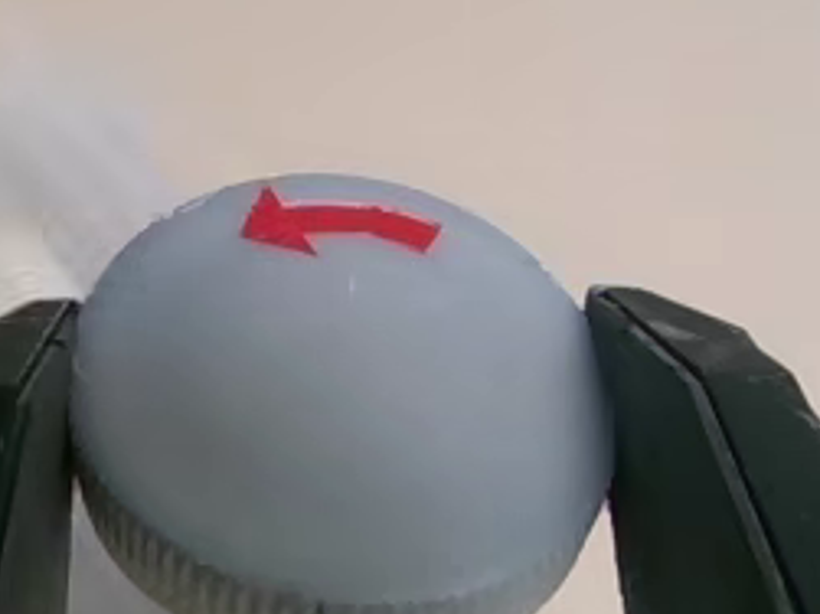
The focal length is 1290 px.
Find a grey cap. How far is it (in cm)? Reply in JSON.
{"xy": [344, 413], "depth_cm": 11.3}
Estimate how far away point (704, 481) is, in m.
0.099
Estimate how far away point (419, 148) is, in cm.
31.1
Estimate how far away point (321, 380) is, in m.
0.115
